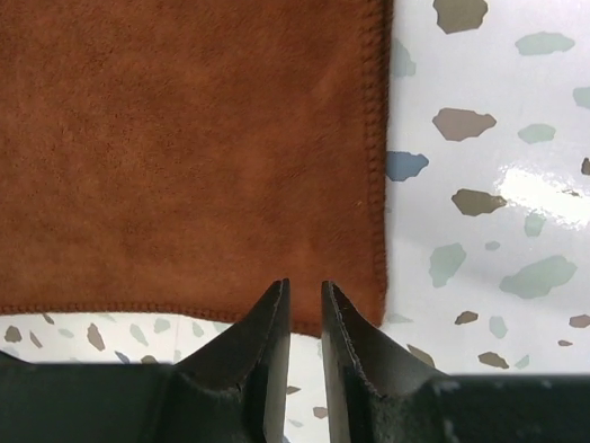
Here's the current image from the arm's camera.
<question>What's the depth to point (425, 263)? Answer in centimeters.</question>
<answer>18.5 cm</answer>
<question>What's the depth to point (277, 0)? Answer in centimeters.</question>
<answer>15.8 cm</answer>
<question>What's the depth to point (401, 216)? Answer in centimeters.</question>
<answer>18.0 cm</answer>
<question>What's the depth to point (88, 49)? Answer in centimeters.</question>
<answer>19.1 cm</answer>
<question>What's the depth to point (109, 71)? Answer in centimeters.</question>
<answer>19.2 cm</answer>
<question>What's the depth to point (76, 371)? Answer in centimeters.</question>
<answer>3.4 cm</answer>
